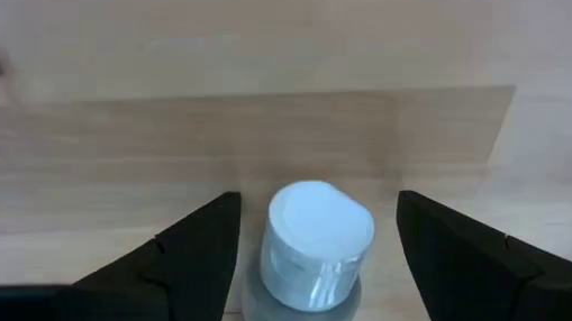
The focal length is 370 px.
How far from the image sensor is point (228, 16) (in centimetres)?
7.7

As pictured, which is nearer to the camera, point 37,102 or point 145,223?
point 37,102

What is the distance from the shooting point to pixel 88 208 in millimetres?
109

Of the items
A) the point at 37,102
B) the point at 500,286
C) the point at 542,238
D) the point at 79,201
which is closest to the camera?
the point at 500,286

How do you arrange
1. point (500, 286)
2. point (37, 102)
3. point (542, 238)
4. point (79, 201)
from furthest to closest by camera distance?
point (542, 238), point (79, 201), point (37, 102), point (500, 286)

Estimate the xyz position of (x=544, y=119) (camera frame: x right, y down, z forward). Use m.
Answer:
(0.072, -0.011, 0.100)

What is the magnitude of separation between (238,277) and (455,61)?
9.9cm

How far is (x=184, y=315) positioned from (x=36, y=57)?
64mm

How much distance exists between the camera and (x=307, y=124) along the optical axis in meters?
0.096

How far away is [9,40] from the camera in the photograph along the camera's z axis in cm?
7.8

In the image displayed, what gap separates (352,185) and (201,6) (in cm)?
6.5

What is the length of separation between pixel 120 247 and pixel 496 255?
4.21 inches

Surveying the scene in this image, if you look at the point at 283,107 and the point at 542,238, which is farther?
the point at 542,238

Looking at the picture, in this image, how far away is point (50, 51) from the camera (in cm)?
8.0

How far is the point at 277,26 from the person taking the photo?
0.079 m

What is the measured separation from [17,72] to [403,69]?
0.089 meters

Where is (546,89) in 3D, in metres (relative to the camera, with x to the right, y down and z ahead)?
(0.069, -0.019, 0.094)

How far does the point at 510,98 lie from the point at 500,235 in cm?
3.9

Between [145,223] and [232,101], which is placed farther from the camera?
[145,223]

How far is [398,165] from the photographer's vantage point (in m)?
0.107

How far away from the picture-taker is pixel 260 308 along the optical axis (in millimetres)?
98

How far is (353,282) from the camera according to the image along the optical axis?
9.7 cm

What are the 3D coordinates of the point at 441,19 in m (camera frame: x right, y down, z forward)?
(0.035, -0.032, 0.081)
